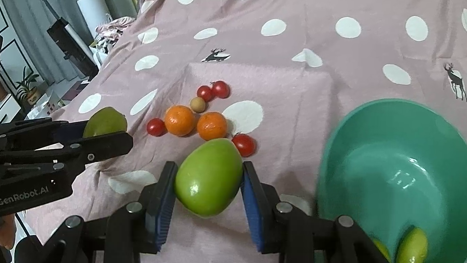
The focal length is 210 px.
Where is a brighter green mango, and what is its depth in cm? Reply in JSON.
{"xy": [209, 182], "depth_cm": 9.3}
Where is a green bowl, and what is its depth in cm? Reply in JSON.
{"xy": [380, 110], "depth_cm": 17.5}
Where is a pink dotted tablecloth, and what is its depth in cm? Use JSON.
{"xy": [312, 27], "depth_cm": 44.7}
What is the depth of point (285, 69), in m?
0.33
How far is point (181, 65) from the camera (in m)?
0.48
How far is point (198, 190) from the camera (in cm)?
9.2
